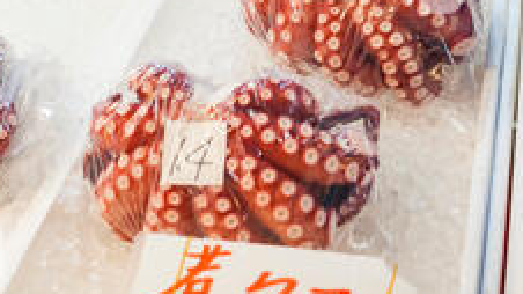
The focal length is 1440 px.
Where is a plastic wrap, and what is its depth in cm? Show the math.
Location: (246, 170)
Edges: (86, 149), (376, 170)
Size in the image = √((376 - 86)² + (170 - 149)²) = 291 px
Real size ≈ 22.4 cm
Depth = focal length × real size / size in the image = 1440 × 22.4 / 291 = 110.8 cm
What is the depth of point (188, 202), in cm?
110.6
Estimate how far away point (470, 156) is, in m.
1.21
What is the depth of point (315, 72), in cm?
123.2
